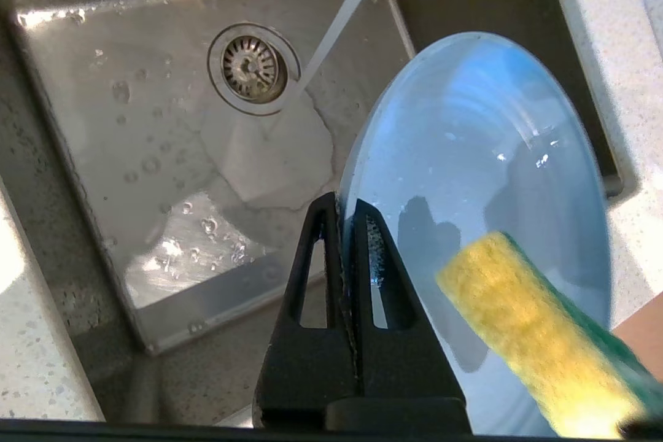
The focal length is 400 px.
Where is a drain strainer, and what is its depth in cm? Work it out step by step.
Pixel: (252, 60)
Edges: (211, 43), (285, 88)
Size in the image = sqrt((285 - 211)^2 + (88 - 43)^2) = 87 px
Physical size ≈ 10.1 cm
Depth = focal length * physical size / size in the image = 400 * 10.1 / 87 = 46.4 cm
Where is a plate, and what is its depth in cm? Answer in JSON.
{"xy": [469, 164], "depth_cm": 19.0}
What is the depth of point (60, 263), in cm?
25.5
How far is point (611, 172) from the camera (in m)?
0.389
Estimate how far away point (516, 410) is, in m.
0.192
